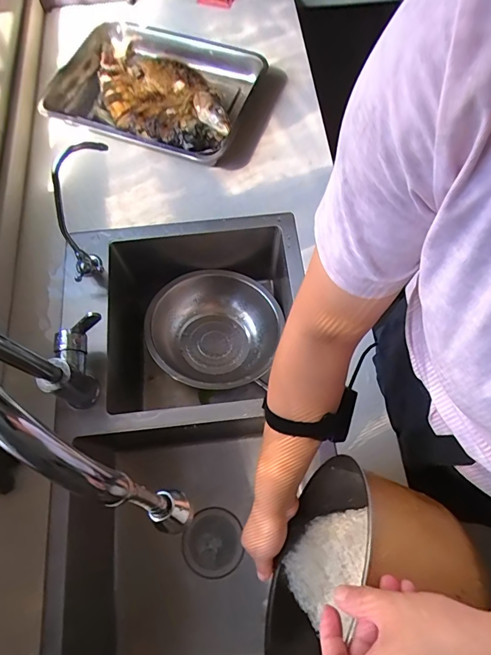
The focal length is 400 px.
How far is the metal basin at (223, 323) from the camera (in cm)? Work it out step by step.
Opposite edges: (144, 325), (284, 325)
Actual size ≈ 27.6 cm
Size in pixels = 284 − 144 = 140 px
Distance = focal length × actual size / size in pixels = 400 × 27.6 / 140 = 78.9 cm
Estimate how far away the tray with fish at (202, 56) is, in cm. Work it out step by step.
Opposite edges: (54, 74), (235, 125)
Actual size ≈ 37.5 cm
Size in pixels = √((235 − 54)² + (125 − 74)²) = 188 px
Distance = focal length × actual size / size in pixels = 400 × 37.5 / 188 = 79.8 cm
